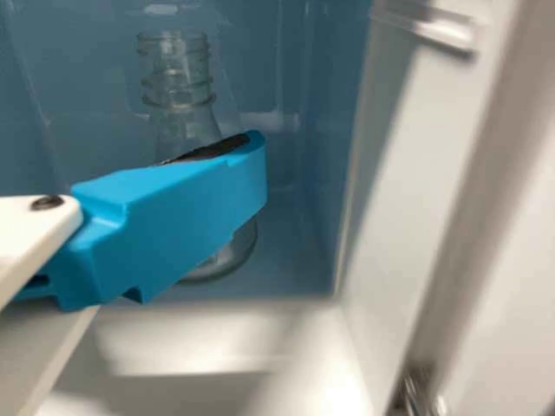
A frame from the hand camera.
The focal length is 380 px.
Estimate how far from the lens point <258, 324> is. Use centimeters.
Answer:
21.7cm.
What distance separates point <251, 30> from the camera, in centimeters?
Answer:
27.1cm.
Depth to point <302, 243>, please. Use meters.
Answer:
0.276m.
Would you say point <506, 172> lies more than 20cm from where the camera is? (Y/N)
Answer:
N.
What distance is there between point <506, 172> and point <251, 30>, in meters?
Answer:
0.221m.
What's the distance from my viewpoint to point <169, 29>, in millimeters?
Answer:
264mm.
